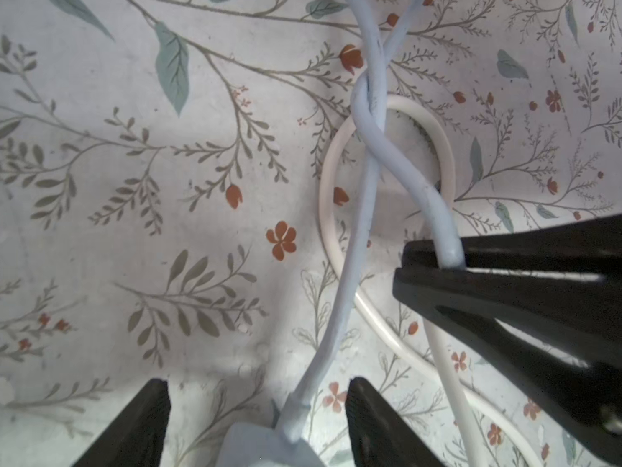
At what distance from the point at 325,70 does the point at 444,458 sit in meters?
0.201

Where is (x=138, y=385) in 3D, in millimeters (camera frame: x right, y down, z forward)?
(-68, 57, 102)

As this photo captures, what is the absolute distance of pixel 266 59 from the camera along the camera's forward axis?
0.440ft

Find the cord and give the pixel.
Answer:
[368, 127]

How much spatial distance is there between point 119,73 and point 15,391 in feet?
0.399

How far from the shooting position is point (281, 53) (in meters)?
0.138

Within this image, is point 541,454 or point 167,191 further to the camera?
point 541,454

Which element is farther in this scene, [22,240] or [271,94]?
[271,94]

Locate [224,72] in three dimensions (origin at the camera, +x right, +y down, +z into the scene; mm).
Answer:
(-40, -70, 125)

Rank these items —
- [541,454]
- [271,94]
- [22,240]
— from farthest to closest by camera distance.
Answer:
[541,454] > [271,94] > [22,240]

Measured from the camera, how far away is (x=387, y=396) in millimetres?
150

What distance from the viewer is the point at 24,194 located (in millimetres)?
89

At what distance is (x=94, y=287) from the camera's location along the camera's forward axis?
0.320 feet

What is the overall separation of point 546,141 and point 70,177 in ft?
0.906

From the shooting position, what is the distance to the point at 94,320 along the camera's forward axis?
0.318 ft

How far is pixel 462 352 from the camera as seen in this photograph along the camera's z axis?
6.84 inches

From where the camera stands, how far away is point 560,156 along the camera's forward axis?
22.0cm

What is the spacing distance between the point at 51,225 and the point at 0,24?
0.247 feet
